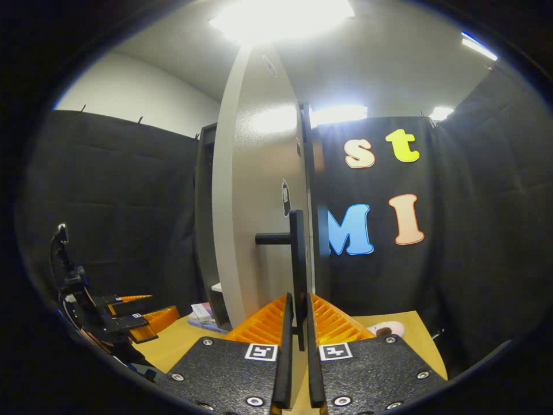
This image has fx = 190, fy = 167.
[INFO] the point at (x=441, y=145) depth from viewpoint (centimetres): 67
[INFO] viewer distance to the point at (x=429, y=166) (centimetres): 75
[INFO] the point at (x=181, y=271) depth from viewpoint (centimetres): 100
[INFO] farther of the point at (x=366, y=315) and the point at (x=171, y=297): point at (x=171, y=297)
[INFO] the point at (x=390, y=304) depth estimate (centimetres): 72
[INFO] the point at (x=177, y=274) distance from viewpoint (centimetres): 98
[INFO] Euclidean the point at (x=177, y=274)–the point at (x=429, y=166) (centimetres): 168
